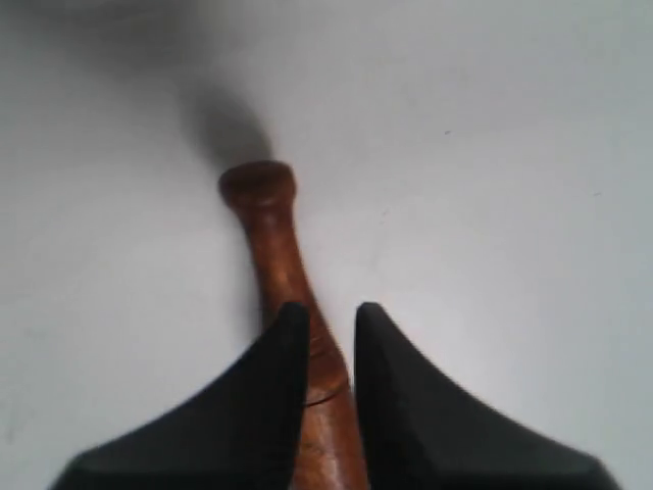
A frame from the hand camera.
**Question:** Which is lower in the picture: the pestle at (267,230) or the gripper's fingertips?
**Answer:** the gripper's fingertips

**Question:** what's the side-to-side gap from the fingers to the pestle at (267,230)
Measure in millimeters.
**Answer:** left 19

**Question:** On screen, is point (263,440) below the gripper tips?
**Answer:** yes

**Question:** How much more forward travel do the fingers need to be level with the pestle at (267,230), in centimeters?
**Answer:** 4.5

